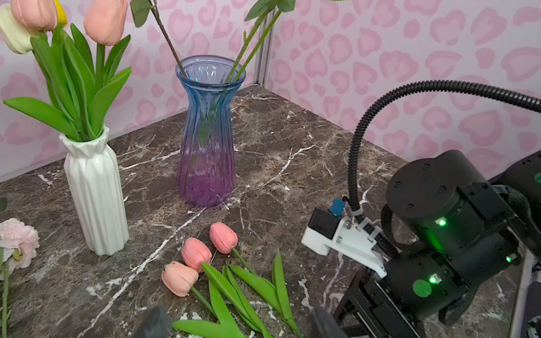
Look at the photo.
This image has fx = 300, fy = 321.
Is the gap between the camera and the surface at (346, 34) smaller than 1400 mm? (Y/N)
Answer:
Y.
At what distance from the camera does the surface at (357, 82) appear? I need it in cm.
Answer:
80.6 cm.
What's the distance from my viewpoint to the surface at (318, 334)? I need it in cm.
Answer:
8.8 cm.
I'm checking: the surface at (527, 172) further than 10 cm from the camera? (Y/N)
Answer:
Y.
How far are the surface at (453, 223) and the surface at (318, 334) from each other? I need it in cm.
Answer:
20.7 cm.
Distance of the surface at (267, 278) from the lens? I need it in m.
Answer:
0.445 m.
